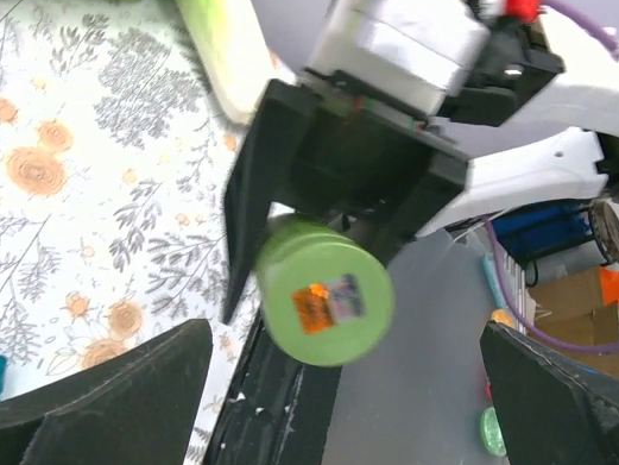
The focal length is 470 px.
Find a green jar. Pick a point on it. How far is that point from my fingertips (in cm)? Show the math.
Where the fingertips would meet: pixel (346, 330), depth ≈ 14.9 cm
Green jar: pixel (327, 294), depth ≈ 17.8 cm
Ahead = object depth − fingertip depth = 17.8 − 14.9 = 2.9 cm
Right of the fingertips ≈ -0.8 cm
Down from the fingertips ≈ -1.0 cm
Distance = √(ahead² + right² + down²) = √(2.9² + (-0.8)² + (-1.0)²) = 3.2 cm
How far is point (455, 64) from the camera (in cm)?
15.2
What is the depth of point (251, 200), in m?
0.213
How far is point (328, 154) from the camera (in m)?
0.225
